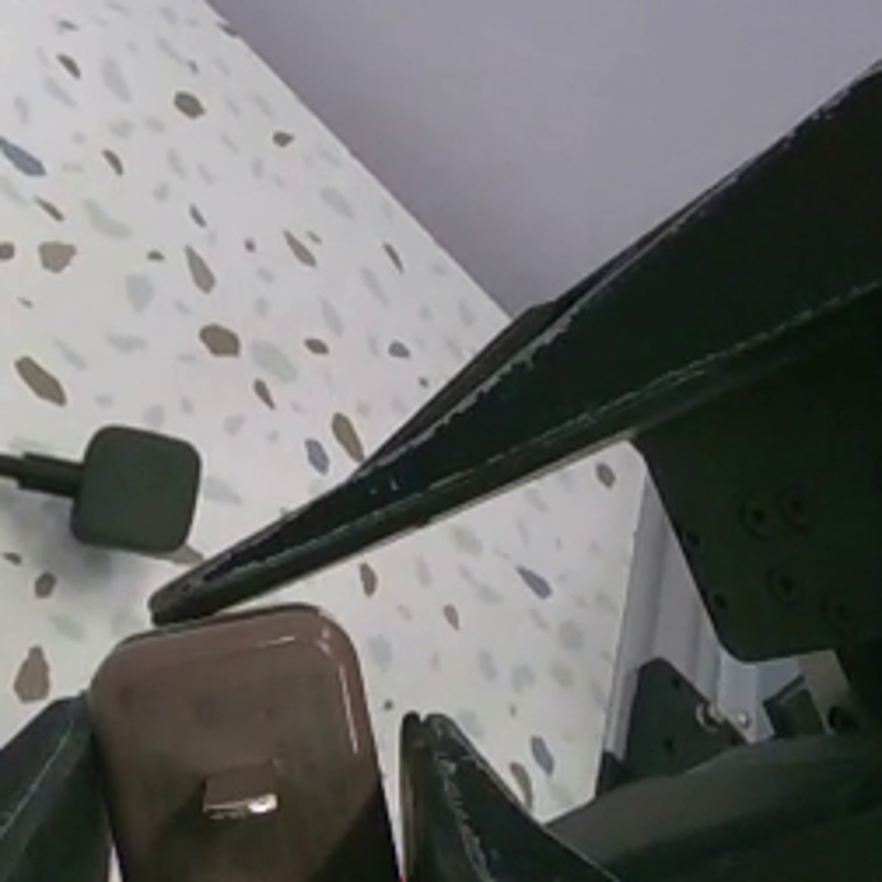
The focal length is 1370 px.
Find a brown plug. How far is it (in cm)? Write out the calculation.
Location: (246, 831)
Edges: (120, 857), (388, 805)
Size in the image = √((388 − 120)² + (857 − 805)²) = 273 px
True size ≈ 2.6 cm
Depth = focal length × true size ÷ size in the image = 1370 × 2.6 ÷ 273 = 13.0 cm
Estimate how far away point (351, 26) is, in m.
0.683
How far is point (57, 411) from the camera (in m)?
0.444
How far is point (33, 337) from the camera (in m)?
0.454
